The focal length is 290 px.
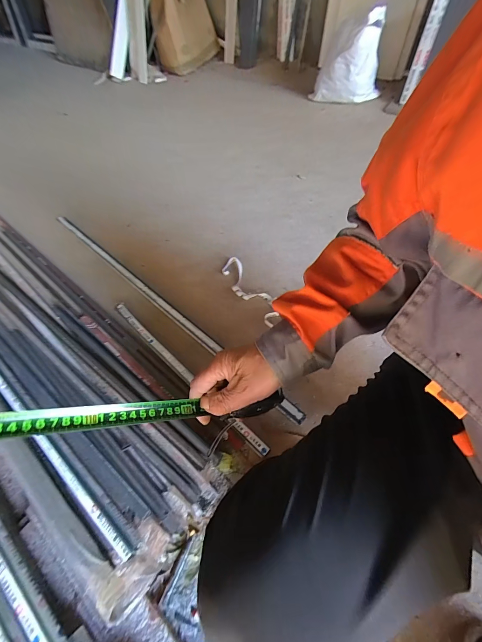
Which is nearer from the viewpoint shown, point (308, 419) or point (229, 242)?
point (308, 419)

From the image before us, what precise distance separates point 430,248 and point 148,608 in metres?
0.71

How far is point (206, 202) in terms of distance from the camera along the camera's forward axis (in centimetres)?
130.1

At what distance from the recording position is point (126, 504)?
2.048 feet

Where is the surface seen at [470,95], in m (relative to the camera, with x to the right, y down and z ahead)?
(0.122, -0.120, 0.155)

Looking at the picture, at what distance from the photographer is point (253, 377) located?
12.12 inches

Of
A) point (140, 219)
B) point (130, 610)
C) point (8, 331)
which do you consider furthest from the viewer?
point (140, 219)

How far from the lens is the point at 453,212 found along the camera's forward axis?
0.16 m

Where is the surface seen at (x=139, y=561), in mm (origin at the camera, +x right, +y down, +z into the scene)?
(-196, 465, 564)

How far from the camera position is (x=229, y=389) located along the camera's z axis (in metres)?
0.32

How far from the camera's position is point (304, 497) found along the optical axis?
208 mm

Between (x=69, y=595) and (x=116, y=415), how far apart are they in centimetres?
52.0

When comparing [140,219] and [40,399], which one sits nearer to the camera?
[40,399]

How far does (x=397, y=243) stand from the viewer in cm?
26.3

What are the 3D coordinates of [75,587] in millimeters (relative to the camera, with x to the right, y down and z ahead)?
(-308, 495, 543)

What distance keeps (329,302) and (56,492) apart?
69.7 cm

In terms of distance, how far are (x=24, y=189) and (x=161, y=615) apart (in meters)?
1.89

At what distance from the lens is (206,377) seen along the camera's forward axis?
337mm

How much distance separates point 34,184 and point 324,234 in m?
1.55

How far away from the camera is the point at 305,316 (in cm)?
30.7

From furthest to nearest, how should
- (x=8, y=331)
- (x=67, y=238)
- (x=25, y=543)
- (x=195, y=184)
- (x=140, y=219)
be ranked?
(x=195, y=184) → (x=140, y=219) → (x=67, y=238) → (x=8, y=331) → (x=25, y=543)

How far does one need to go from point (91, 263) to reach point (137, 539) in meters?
0.90

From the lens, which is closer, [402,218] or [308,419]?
[402,218]
